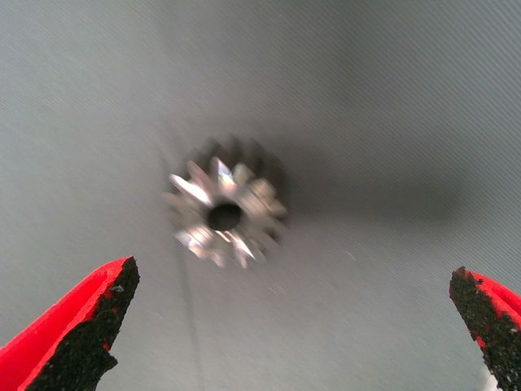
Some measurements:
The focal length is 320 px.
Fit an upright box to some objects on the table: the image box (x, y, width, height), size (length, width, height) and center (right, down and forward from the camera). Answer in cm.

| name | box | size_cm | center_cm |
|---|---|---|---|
| silver metal gear | [163, 156, 124, 113] | [4.9, 4.5, 2.2] | [-1.4, 0.8, 12.9] |

